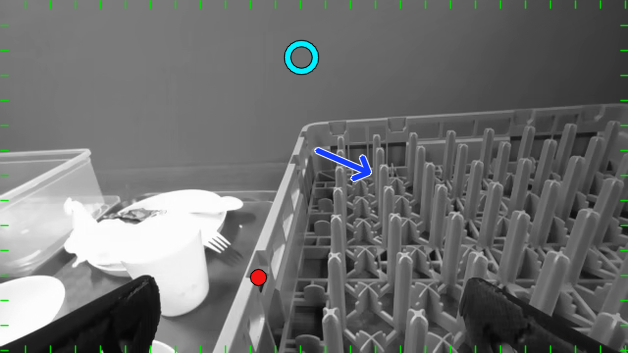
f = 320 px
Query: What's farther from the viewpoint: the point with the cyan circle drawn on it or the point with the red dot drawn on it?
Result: point with the cyan circle drawn on it
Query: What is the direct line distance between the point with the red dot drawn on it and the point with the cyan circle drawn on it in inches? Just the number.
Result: 16.7
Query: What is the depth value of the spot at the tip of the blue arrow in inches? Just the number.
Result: 20.1
